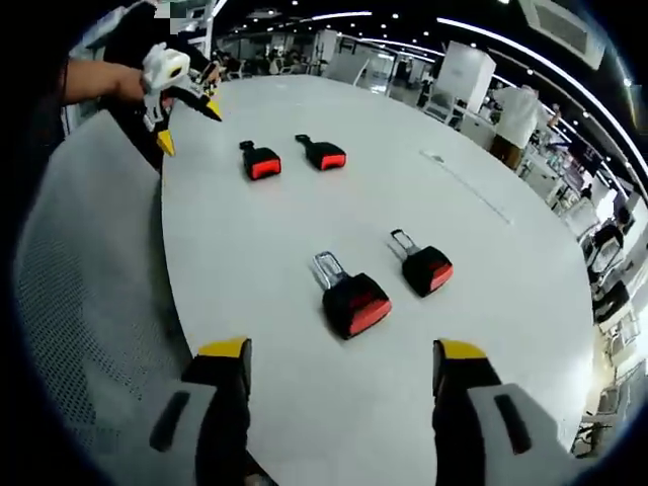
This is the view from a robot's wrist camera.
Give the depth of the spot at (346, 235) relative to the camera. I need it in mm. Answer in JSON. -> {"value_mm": 295}
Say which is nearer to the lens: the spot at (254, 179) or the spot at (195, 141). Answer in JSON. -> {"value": "spot at (254, 179)"}
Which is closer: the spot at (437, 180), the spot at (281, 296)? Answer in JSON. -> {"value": "spot at (281, 296)"}
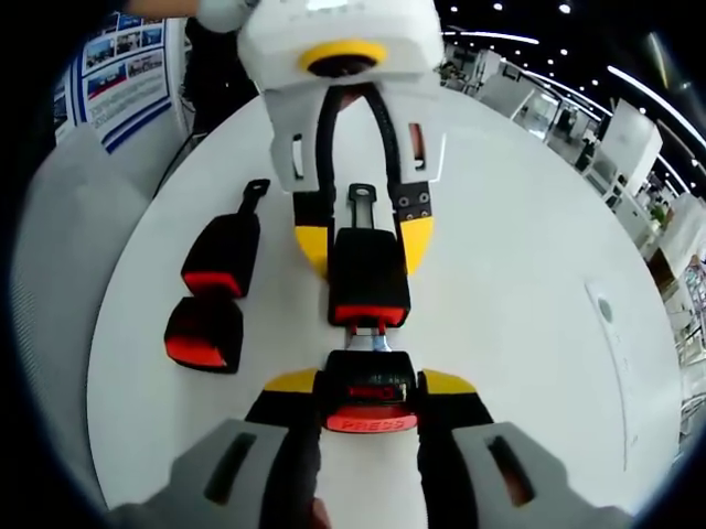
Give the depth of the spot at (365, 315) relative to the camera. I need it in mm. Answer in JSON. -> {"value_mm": 140}
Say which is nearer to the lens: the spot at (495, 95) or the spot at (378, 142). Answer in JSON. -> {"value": "spot at (378, 142)"}
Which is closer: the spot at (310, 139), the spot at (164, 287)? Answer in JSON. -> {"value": "spot at (310, 139)"}
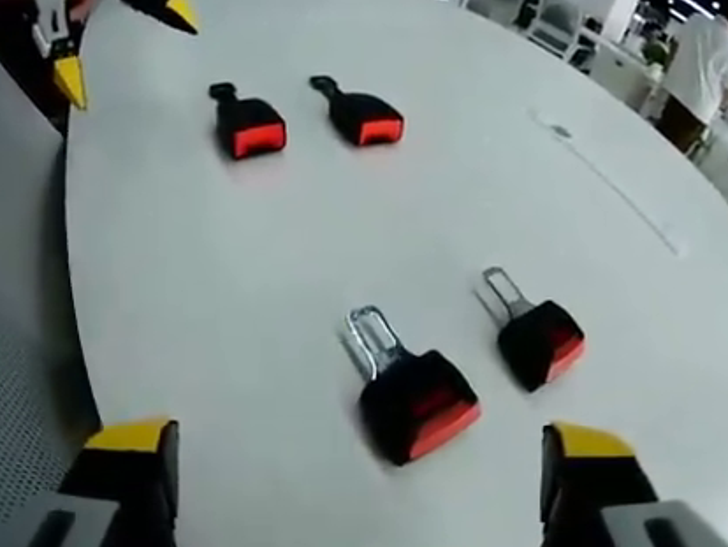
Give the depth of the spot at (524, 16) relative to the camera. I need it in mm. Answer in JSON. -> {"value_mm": 3347}
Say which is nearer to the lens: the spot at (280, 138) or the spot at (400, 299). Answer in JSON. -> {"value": "spot at (400, 299)"}
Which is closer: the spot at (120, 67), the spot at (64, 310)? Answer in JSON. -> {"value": "spot at (64, 310)"}
